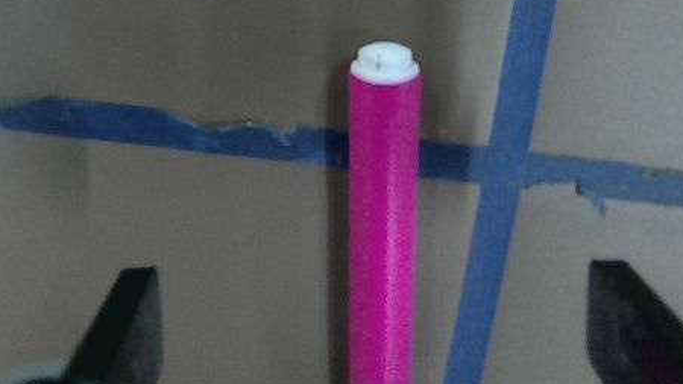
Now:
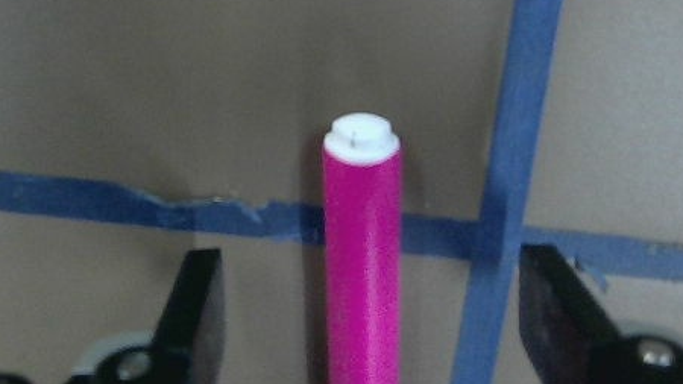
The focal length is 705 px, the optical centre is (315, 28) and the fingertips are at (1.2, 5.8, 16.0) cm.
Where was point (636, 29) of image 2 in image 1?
out of view
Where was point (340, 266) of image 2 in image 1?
[363, 182]
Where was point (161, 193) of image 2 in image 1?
[198, 118]
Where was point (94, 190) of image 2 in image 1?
[137, 115]
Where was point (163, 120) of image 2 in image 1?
[201, 49]
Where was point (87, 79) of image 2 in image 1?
[132, 10]
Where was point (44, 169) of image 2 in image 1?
[92, 94]
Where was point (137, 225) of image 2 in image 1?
[175, 149]
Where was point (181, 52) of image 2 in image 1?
out of view
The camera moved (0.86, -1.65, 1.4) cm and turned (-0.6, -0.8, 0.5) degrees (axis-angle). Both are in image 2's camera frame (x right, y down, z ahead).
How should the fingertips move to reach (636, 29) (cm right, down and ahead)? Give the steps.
Same point in image 1: out of view, so can't triangulate
Depth by eye ≈ 14.6 cm
Right of the camera = (x - centre x) * depth / focal length = (636 - 315) * 14.6 / 705 = 6.6 cm
Down from the camera = (y - centre y) * depth / focal length = (29 - 28) * 14.6 / 705 = 0.0 cm
From the fingertips = (right, down, depth) - fingertips = (6.6, 0.0, 14.6) - (1.2, 5.8, 16.0) = (5.4, -5.8, -1.4) cm
Between the fingers? no
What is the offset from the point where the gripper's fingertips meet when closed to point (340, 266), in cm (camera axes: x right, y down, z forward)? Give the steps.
Same point in image 1: (363, 182)
Lens distortion: small
With the camera's turn undone = (363, 182) rotated by (0.6, 0.8, -0.5) degrees = (374, 174)
Shift in y = 174 - 266 = -92 px
Pixels from centre = 174 - 28 = 146 px
Depth = (focal length * move down - pixels from centre * move ahead) / shift = (705 * (-1.65) - 146 * 1.4) / (-92) = (-1163.25 - 204.4) / (-92) = -1367.65 / (-92) = 14.9 cm
Right of the camera = (x - centre x) * depth / focal length = (340 - 315) * 14.9 / 705 = 0.5 cm
Down from the camera = (y - centre y) * depth / focal length = (266 - 28) * 14.9 / 705 = 5.0 cm
From the fingertips = (right, down, depth) - fingertips = (0.5, 5.0, 14.9) - (1.2, 5.8, 16.0) = (-0.7, -0.8, -1.1) cm
Between the fingers? yes
